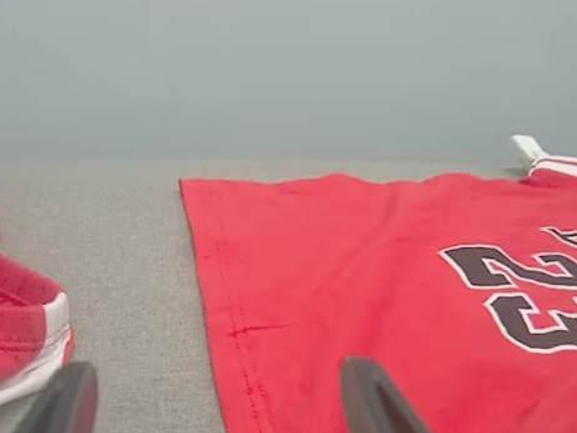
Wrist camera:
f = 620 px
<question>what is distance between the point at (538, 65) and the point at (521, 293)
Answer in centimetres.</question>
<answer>Around 58.1 cm.</answer>
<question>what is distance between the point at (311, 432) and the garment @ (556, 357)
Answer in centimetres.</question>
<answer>Around 12.8 cm.</answer>
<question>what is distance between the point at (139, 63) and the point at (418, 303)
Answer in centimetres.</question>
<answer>Around 53.7 cm.</answer>
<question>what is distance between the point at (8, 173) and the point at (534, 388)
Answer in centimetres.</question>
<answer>Around 36.1 cm.</answer>
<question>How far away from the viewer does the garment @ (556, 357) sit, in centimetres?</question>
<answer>Estimated at 28.7 cm.</answer>
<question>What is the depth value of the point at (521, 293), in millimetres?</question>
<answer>The depth is 330 mm.</answer>
